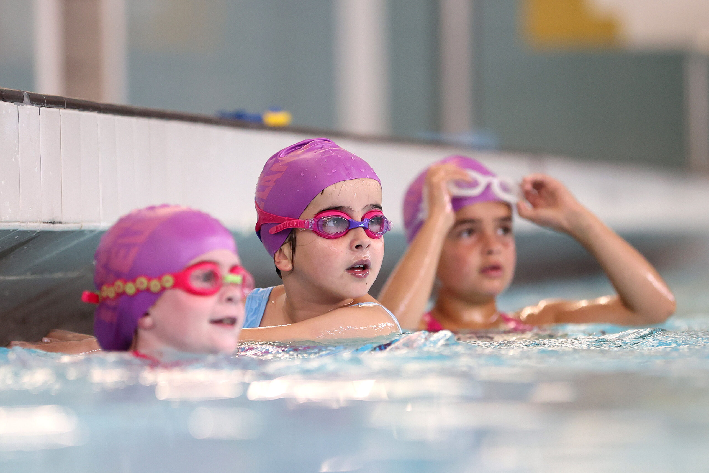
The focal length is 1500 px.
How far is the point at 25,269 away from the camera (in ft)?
17.6

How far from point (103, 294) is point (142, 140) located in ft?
7.40

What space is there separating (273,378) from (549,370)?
0.60 metres

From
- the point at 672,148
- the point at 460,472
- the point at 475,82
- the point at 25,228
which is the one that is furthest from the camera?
the point at 672,148

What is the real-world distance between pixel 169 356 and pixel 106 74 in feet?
30.8

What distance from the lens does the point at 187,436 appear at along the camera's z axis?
2.64m

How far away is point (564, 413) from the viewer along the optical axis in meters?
2.71

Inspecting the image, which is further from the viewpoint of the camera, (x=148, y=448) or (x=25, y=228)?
(x=25, y=228)

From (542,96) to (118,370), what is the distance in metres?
27.6

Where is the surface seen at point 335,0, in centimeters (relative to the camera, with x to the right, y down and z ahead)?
(-32, -404, 2558)

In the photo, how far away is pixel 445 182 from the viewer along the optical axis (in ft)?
21.6

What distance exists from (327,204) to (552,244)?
33.4ft

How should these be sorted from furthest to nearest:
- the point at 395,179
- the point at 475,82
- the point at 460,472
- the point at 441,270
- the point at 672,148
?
the point at 672,148
the point at 475,82
the point at 395,179
the point at 441,270
the point at 460,472

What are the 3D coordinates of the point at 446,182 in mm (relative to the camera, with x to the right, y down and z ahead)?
(402, -238, 6574)

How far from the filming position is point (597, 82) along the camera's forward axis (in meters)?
31.9

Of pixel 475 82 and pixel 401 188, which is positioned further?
pixel 475 82

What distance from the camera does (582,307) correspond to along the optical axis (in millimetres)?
7215

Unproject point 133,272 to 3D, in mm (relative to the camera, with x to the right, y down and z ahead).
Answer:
(-549, 89, 3717)

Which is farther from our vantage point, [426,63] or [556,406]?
[426,63]

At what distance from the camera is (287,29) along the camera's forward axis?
80.9 ft

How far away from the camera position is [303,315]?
525 centimetres

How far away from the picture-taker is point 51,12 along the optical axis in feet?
45.2

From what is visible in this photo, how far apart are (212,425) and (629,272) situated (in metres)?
4.15
